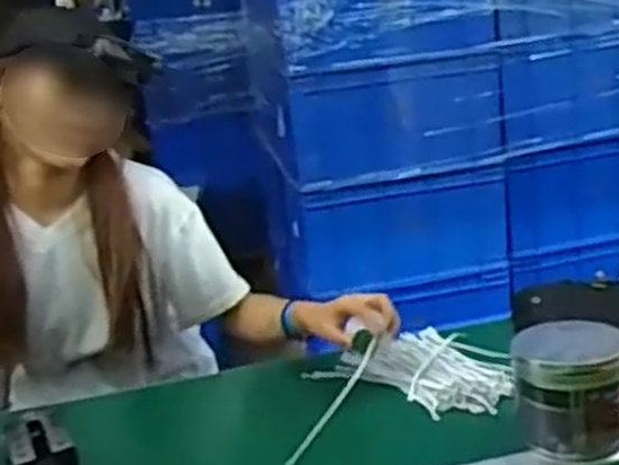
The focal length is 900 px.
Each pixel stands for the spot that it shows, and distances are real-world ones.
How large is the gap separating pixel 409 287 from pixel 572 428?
52.30 inches

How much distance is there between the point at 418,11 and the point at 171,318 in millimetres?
1046

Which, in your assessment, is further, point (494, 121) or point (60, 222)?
point (494, 121)

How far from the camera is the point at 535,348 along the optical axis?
1.020 m

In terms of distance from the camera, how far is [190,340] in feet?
4.922

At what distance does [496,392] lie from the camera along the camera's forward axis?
1111 millimetres

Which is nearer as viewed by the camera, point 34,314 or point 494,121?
point 34,314

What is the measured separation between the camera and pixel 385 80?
2.271m

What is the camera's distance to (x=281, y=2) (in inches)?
80.57

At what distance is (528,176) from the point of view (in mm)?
2221

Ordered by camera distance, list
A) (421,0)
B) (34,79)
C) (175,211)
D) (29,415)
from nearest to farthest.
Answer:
(29,415) < (34,79) < (175,211) < (421,0)

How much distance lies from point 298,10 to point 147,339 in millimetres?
941

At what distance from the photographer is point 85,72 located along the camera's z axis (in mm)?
1292

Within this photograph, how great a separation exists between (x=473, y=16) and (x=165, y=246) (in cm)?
110.1

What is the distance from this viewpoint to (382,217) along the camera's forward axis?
86.93 inches

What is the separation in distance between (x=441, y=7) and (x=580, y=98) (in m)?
0.434

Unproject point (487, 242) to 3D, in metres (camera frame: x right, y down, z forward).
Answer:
(0.450, 0.025, 2.258)

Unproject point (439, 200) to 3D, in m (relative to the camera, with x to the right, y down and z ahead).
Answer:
(0.322, -0.079, 2.203)

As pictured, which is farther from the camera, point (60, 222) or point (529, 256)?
point (529, 256)

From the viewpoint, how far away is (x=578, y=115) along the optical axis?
2.230 m

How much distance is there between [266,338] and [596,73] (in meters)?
1.240

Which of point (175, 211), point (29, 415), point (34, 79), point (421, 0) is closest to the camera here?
point (29, 415)

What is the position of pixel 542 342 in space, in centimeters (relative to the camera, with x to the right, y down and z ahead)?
(26.9, 12.7, 103.0)
